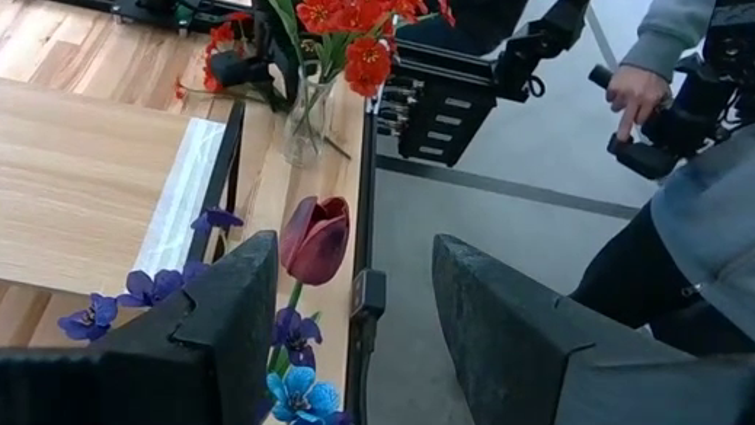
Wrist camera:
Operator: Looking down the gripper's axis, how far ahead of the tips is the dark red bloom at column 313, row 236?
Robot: Roughly 11.0cm.
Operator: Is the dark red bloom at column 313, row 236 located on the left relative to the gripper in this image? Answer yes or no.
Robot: yes
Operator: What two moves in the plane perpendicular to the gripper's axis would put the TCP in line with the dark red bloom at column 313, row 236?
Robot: Left: 1.3cm and down: 5.2cm.
